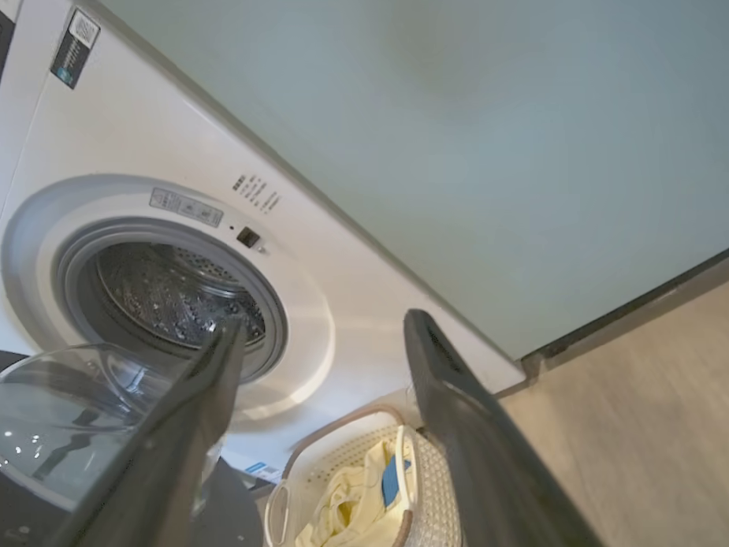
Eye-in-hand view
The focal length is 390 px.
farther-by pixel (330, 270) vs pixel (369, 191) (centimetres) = 6.2
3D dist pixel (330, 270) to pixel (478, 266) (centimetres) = 17.2
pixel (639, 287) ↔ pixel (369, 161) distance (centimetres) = 36.5
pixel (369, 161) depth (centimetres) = 37.9
